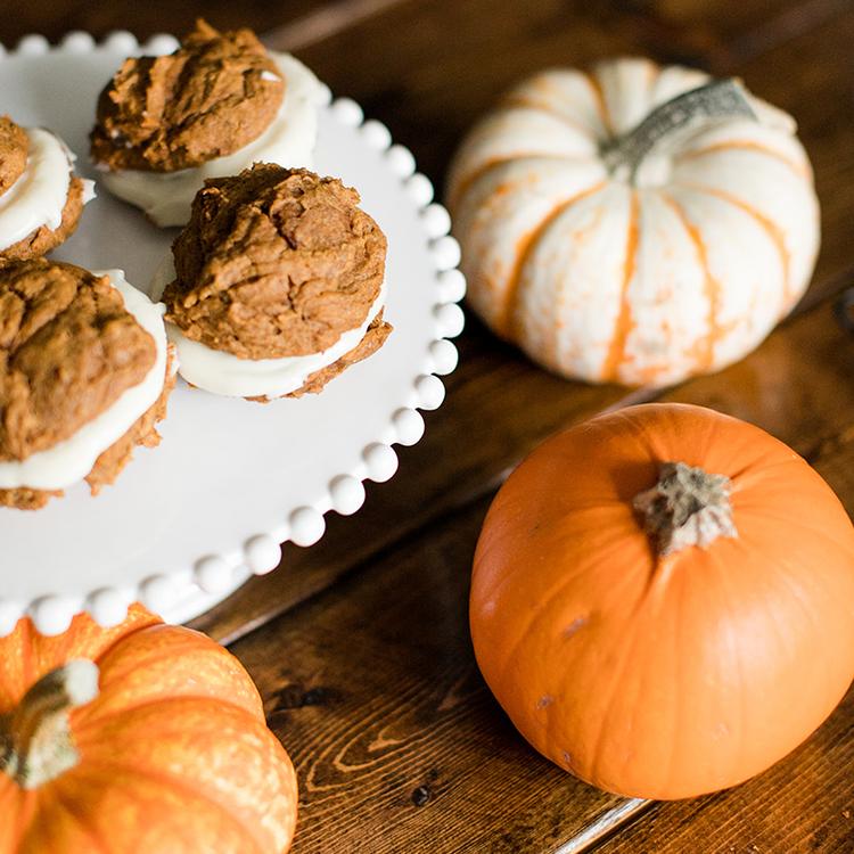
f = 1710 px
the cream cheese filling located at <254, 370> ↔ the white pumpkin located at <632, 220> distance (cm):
18
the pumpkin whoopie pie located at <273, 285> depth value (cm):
47
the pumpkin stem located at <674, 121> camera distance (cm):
59
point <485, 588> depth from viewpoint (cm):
52
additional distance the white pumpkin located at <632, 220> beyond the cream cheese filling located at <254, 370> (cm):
12
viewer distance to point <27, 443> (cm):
44
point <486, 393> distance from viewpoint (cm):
63
